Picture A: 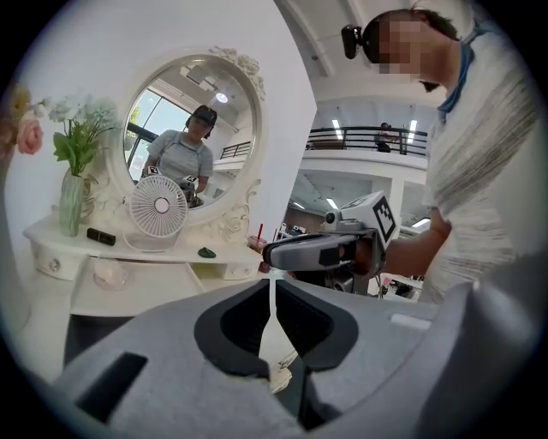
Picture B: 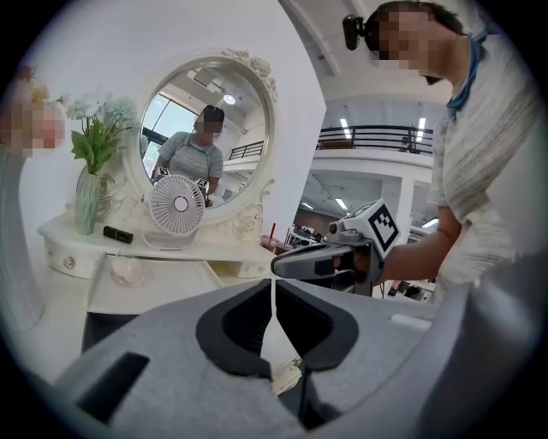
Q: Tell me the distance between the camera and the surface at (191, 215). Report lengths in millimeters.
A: 302
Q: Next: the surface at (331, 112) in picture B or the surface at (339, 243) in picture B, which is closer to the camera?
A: surface at (339, 243) in picture B
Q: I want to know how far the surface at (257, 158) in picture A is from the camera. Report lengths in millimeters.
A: 526
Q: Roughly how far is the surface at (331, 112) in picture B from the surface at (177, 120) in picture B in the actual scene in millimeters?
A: 5280
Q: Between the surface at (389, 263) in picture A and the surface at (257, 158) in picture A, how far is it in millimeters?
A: 556
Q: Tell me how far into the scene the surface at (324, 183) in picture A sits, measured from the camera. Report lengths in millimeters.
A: 3575
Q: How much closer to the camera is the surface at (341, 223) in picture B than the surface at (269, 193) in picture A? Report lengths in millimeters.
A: 477
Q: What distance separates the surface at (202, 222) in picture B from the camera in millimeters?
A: 397
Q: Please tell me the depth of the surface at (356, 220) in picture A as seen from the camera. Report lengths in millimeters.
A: 159
